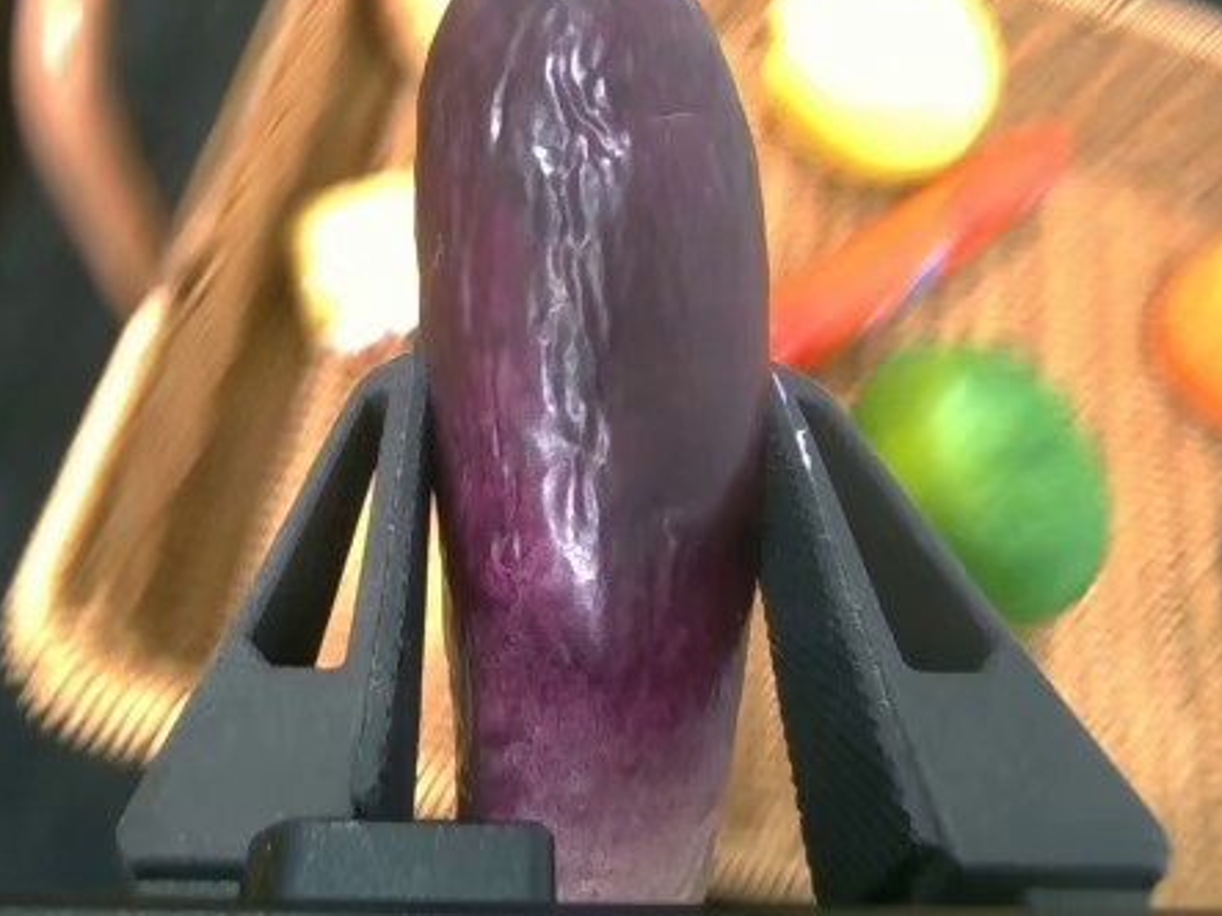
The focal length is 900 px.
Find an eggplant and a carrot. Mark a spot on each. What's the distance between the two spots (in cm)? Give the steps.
Eggplant: pixel (588, 197), depth ≈ 9.3 cm
Carrot: pixel (850, 285), depth ≈ 28.3 cm
Difference across the image ≈ 10.0 cm
Depth difference = 28.3 − 9.3 = 19.0 cm
Total distance = √(difference across the image² + depth difference²) = √(10.0² + 19.0²) = 21.5 cm
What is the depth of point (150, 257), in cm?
19.4
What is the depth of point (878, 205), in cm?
32.7
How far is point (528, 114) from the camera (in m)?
0.094
